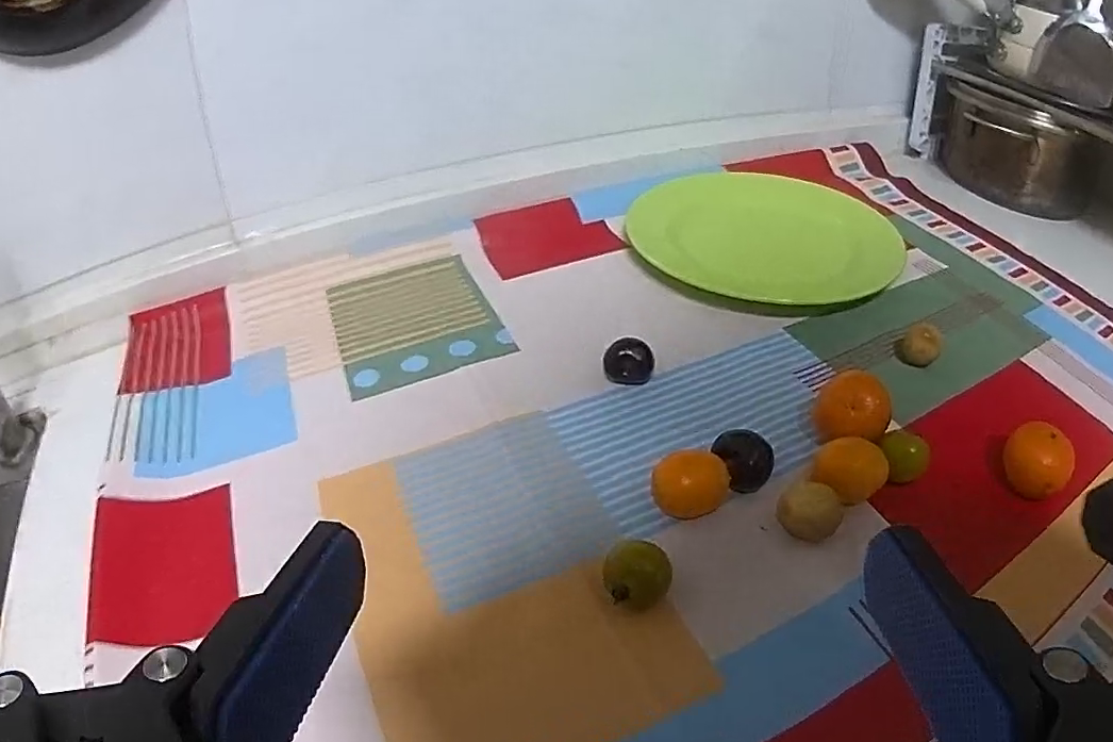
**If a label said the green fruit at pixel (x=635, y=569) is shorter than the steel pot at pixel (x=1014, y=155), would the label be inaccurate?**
no

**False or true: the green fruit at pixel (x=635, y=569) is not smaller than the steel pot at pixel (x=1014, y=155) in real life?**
false

